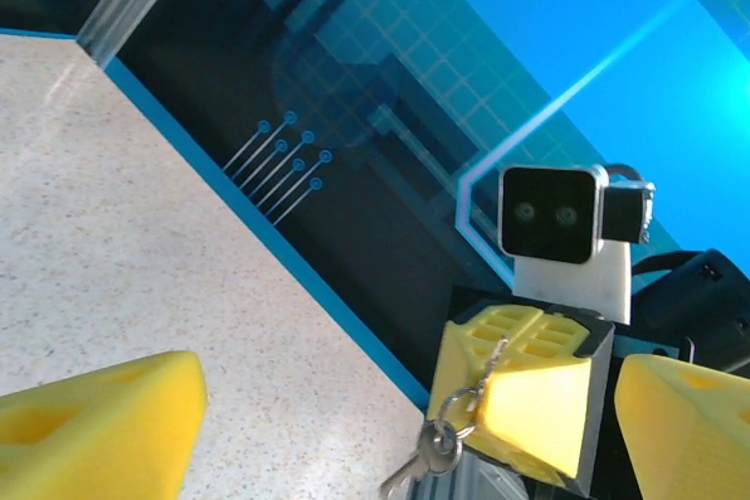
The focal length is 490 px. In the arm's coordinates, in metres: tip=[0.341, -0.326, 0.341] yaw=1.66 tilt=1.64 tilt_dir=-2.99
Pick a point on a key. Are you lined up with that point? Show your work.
Key: pixel (493, 362)
Going straight down, the gripper lands: below the picture
Offset right in the picture ≈ 0.040 m
Offset up in the picture ≈ 0.044 m
Picture right, in the arm's axes = (cos(yaw), sin(yaw)) = (cos(1.66), sin(1.66)) = (-0.089, 0.996)
Picture up, in the arm's axes = (-sin(yaw), cos(yaw)) = (-0.996, -0.089)
Move = offset right × picture right + offset up × picture up = 0.040 × (-0.089, 0.996) + 0.044 × (-0.996, -0.089) = (-0.047, 0.036) m
Target = tip + move = (0.341, -0.326) + (-0.047, 0.036) = (0.294, -0.290) m
Length of the move = √((-0.047)² + 0.036²) = 0.059 m
Lined up (within 0.02 m)? 0.059 ≥ 0.02, so no
